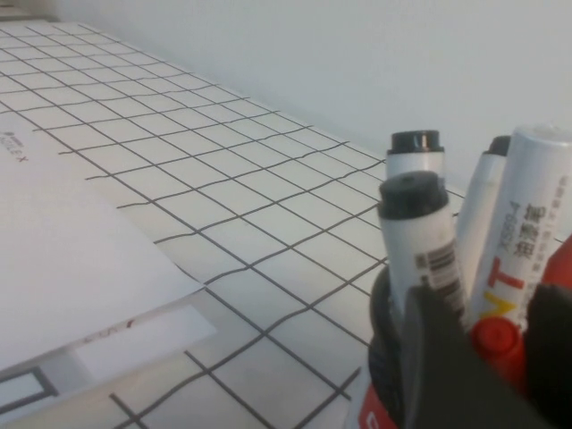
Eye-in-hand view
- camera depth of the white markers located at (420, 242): 113 millimeters.
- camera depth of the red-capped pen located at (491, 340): 101 millimeters.
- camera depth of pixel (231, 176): 427 millimeters.
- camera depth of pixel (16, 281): 215 millimeters.
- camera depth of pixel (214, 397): 232 millimeters.
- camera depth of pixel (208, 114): 545 millimeters.
